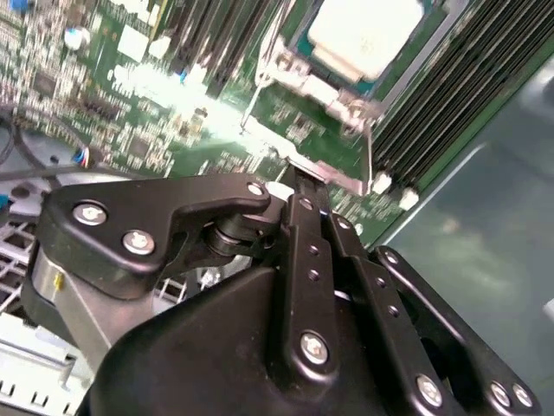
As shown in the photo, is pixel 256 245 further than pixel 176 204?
Yes

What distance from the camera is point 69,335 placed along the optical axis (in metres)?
0.077

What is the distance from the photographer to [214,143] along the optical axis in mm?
203

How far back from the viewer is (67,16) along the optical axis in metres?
0.170

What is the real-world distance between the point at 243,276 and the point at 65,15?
17.2cm

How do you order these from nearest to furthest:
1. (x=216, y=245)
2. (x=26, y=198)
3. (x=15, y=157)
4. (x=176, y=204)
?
(x=176, y=204) → (x=216, y=245) → (x=15, y=157) → (x=26, y=198)

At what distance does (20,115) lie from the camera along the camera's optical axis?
19.7cm

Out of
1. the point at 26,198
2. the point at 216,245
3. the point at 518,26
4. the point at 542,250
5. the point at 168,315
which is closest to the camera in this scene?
the point at 168,315

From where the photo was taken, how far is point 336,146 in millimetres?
202

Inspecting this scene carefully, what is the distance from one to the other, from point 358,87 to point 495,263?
0.106m

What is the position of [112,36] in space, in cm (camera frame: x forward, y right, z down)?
(17.5, -8.4, -8.7)

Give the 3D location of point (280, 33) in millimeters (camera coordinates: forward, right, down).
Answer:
(169, 2, -86)

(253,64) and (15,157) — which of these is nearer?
(253,64)

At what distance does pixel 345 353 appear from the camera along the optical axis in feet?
0.245

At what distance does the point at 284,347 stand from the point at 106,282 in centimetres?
3.6

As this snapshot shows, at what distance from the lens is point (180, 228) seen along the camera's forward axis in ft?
0.298

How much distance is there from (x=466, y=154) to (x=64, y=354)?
0.248 meters

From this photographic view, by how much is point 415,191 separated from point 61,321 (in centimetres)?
18.4

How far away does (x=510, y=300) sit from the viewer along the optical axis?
5.30 inches

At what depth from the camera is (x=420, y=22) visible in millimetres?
164

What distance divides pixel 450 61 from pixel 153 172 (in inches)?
7.01

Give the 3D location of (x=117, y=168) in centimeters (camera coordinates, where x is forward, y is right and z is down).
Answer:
(21.0, -9.7, -2.3)

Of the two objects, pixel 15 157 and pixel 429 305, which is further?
pixel 15 157
